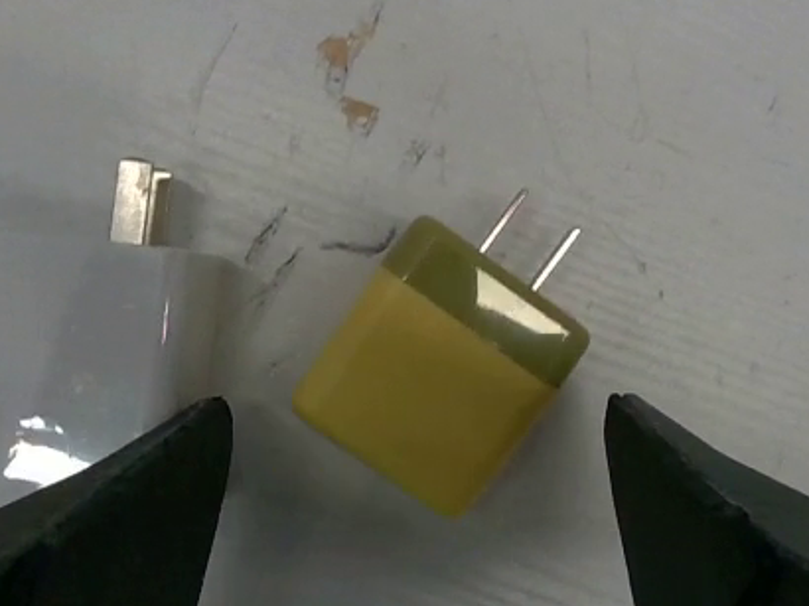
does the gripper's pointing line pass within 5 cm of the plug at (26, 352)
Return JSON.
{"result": false}
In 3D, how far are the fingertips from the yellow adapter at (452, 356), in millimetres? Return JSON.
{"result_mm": 16}
